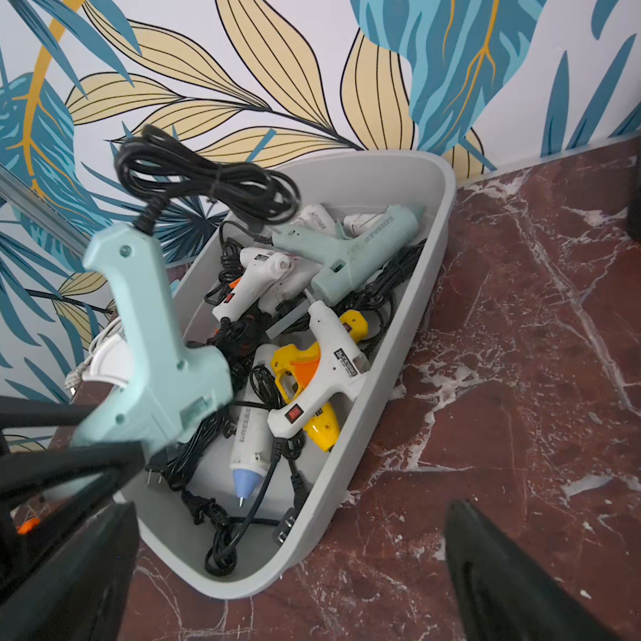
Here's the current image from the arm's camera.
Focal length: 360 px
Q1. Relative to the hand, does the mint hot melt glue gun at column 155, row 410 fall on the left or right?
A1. Easy: left.

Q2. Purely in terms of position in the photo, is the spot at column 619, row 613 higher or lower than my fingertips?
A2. In the photo, the spot at column 619, row 613 appears lower than the fingertips.

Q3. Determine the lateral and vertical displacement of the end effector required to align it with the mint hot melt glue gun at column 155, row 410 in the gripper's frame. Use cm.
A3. The gripper should go 7.2 cm left and 4.1 cm down.

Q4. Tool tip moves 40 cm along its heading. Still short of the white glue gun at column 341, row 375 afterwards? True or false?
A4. False

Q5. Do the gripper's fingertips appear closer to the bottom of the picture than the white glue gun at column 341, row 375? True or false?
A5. True.

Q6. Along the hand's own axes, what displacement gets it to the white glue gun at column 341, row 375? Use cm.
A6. The fingertips will meet the white glue gun at column 341, row 375 after a gripper-frame move of 4.8 cm right, 11.1 cm down and 22.0 cm forward.

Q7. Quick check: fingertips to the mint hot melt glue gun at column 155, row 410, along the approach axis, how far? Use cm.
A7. About 8.9 cm along the axis.

